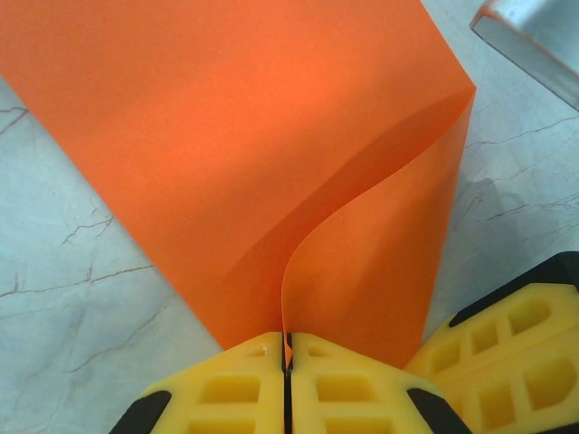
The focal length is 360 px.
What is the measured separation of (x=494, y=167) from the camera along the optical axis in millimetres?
111

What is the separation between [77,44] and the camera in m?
0.077

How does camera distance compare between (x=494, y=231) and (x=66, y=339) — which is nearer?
(x=66, y=339)

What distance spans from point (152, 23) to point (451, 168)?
0.294ft

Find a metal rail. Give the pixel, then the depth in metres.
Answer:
(534, 41), 0.050 metres

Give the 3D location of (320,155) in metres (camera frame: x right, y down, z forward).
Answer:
(0.010, -0.017, 0.094)

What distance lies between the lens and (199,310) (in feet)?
0.287

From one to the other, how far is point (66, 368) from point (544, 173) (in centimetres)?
15.0

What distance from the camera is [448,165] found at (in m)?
0.106

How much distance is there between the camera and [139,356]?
3.36 inches

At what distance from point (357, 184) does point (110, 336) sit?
73mm

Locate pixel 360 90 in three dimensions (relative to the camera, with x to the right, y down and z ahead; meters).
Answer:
(0.021, -0.035, 0.097)

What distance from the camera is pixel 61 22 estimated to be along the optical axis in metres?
0.075

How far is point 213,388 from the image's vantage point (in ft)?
0.223

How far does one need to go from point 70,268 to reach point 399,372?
74 millimetres

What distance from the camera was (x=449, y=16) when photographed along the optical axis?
0.340ft

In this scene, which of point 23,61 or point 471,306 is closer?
point 23,61

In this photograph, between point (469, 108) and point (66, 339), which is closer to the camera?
point (66, 339)
